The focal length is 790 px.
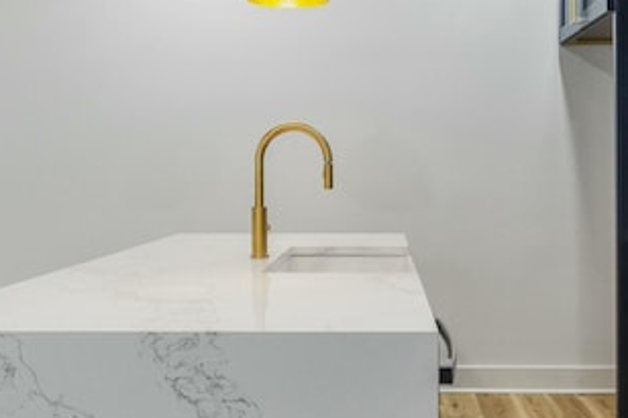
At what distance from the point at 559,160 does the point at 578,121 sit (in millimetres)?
222

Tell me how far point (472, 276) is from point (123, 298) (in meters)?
2.67

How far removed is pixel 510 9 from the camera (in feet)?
12.9

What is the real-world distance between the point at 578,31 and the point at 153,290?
8.18 feet

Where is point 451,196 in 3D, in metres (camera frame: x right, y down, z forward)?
(0.72, -0.06, 4.03)

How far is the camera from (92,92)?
4295mm

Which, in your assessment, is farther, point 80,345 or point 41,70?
point 41,70

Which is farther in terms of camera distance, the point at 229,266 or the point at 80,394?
the point at 229,266

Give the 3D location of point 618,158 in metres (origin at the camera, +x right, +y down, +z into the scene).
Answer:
(1.21, -0.20, 2.98)

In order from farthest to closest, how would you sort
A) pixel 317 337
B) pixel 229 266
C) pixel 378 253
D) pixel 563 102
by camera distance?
pixel 563 102, pixel 378 253, pixel 229 266, pixel 317 337

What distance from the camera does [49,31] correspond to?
4.32 metres

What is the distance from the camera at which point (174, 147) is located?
167 inches

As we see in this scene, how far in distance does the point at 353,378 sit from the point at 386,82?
9.58ft

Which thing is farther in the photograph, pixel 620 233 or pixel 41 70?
pixel 41 70

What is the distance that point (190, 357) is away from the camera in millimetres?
1330

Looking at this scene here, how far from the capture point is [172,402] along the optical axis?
1333mm

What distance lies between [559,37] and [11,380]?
324 centimetres

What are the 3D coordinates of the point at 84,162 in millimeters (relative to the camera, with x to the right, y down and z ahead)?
(-1182, -251, 4329)

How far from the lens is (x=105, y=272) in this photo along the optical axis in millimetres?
2079

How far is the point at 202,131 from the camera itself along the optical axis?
13.8 feet

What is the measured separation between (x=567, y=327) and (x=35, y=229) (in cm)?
284

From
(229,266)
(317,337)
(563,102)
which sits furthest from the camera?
(563,102)

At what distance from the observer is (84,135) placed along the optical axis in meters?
4.32
